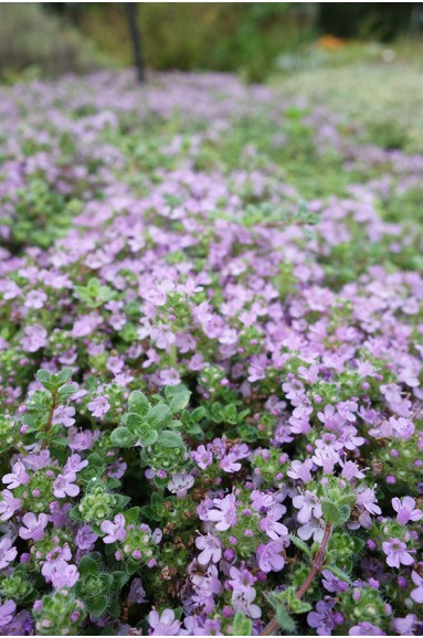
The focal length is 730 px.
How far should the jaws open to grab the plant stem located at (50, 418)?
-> 0.1 cm
